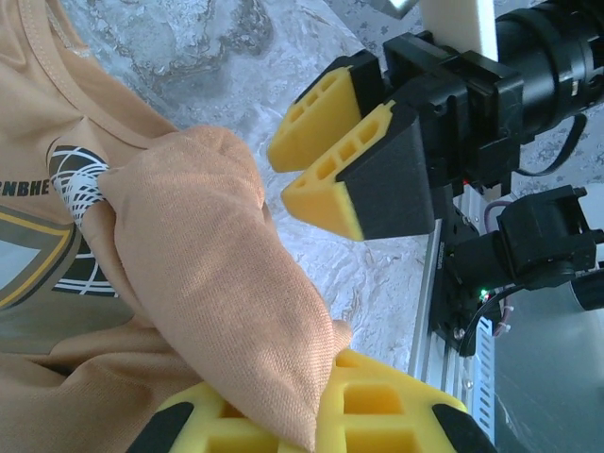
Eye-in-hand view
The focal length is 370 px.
> depth of the point at (521,299)
Answer in cm.
About 54.7 cm
> depth of the point at (557,34)
Answer in cm.
About 15.8 cm
> How much farther from the viewer is the point at (515,420) than the point at (239,75), in cm?
About 6.8 cm
> Estimate the distance between the camera and the point at (372,90). Answer in cm.
About 19.6 cm
> What is the Euclidean distance between the point at (239,75) and the point at (372,90), in cm?
About 19.5 cm
> Where along the depth axis is the point at (239,223), counting from the camera, in cm?
About 8.4 cm
> Need depth of the point at (183,404) from the camera. Answer in cm.
About 6.4 cm
